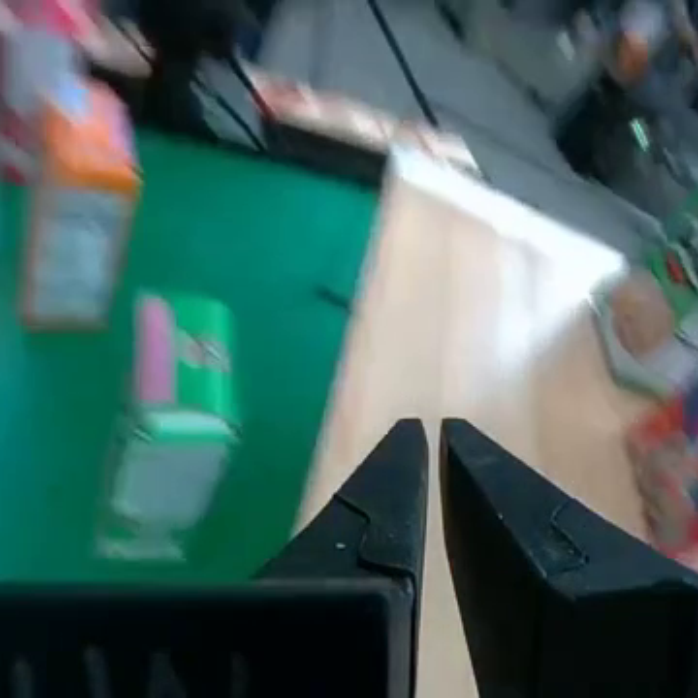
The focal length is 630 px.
- At what distance from the camera does the orange box at x=84, y=196 appear? Roughly is fine.
- around 318mm
- longest dimension the orange box at x=84, y=196
Roughly is fine.
- around 142mm
